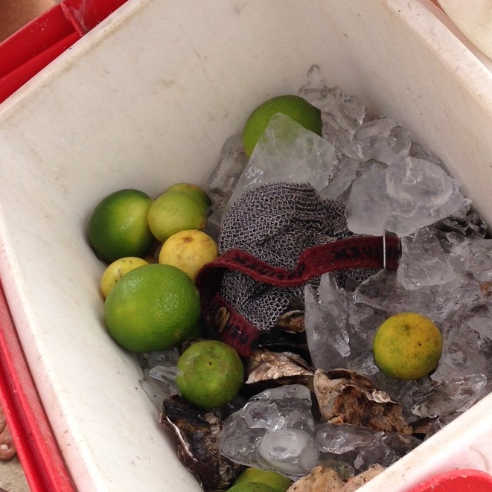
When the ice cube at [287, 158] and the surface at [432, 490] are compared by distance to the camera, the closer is the surface at [432, 490].
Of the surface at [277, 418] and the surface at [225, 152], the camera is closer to the surface at [277, 418].
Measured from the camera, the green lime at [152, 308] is 73.2 cm away.
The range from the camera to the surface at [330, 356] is 74.1 cm.
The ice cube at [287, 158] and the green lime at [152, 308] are 13.6 cm apart.
